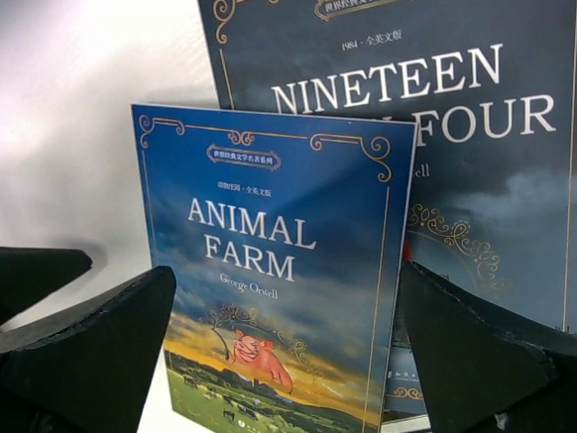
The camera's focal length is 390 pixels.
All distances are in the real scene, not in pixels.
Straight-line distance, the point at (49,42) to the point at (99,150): 6.3cm.
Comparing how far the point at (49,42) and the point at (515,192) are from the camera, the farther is the point at (49,42).
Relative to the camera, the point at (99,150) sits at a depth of 23.2cm.
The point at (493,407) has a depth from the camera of 7.5cm.
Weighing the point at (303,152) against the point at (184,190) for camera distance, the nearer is the point at (303,152).
